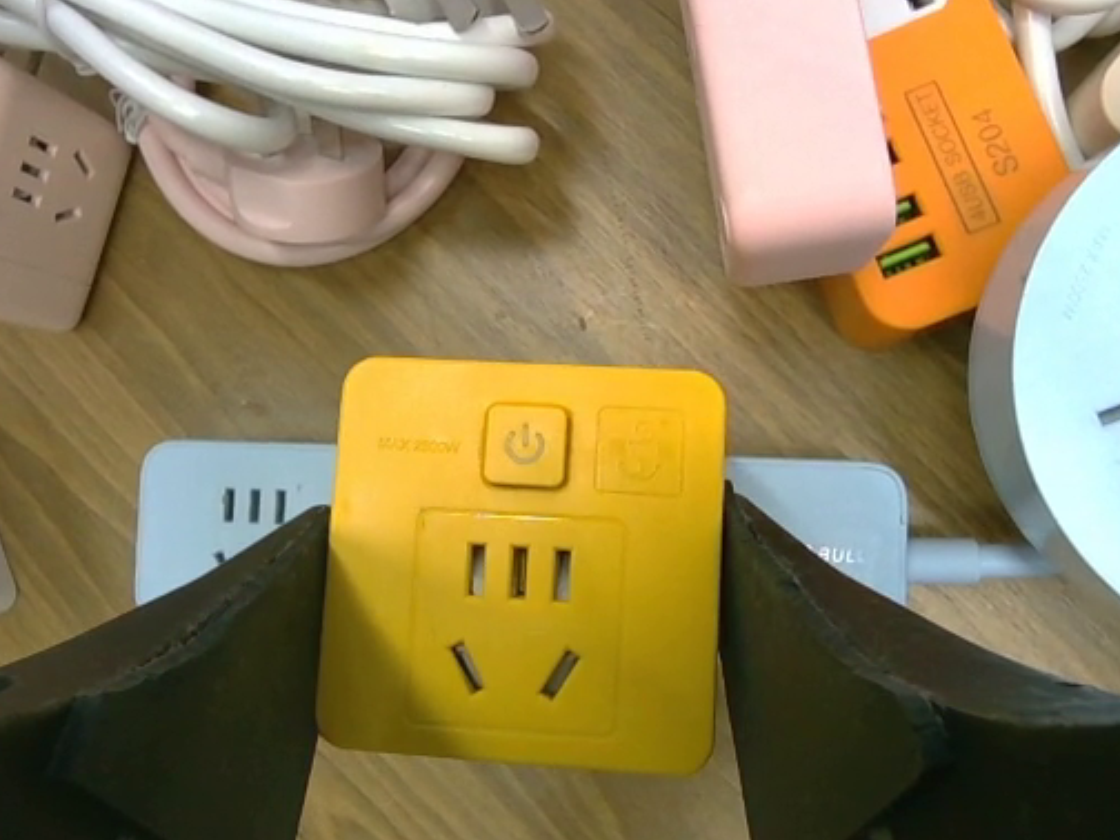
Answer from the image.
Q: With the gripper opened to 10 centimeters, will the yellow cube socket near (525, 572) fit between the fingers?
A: Yes.
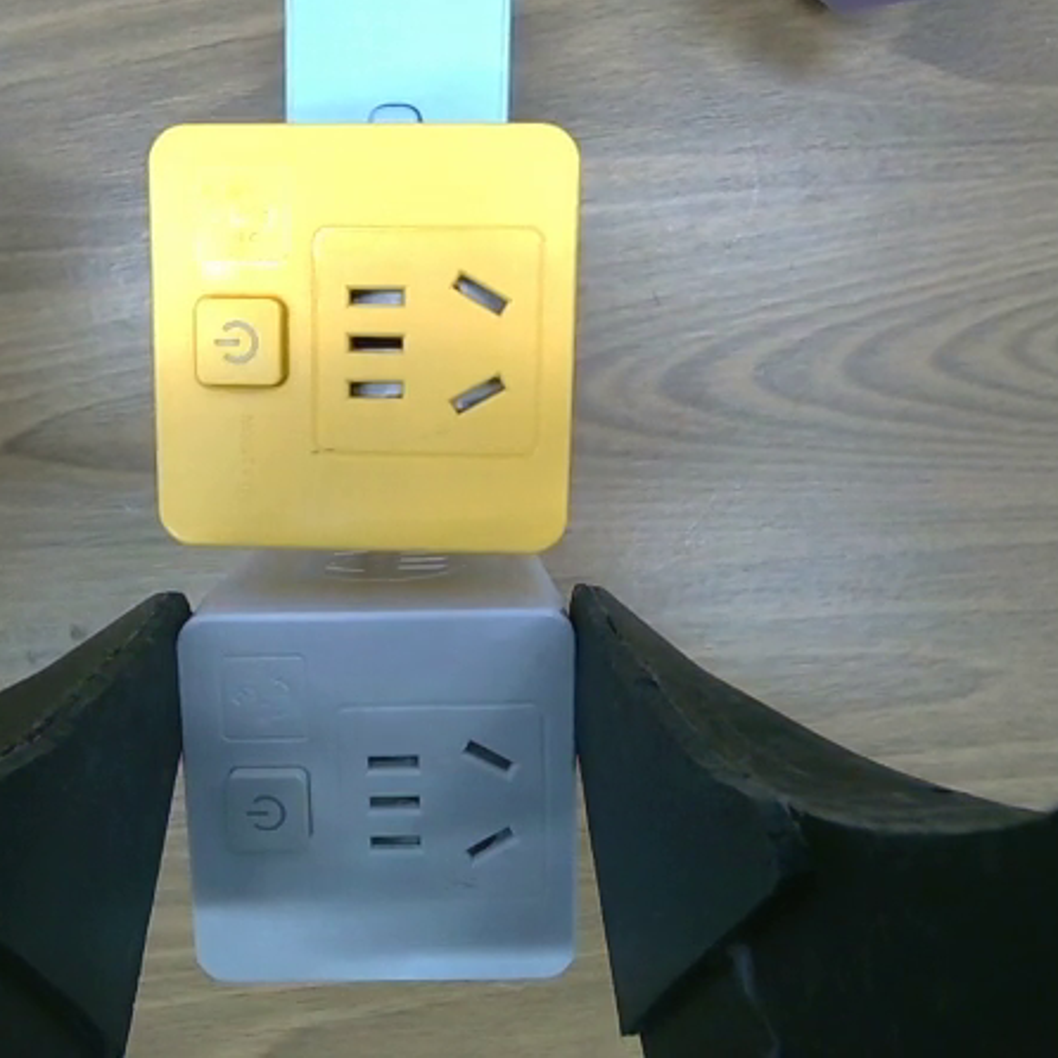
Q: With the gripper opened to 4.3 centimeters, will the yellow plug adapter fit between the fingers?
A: No.
